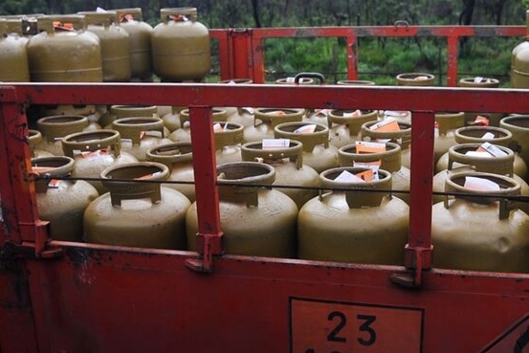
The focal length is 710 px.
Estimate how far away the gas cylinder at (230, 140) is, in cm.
401.2
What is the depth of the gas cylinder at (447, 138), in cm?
432.8
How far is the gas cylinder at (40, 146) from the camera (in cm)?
427.7
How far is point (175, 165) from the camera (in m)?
3.770
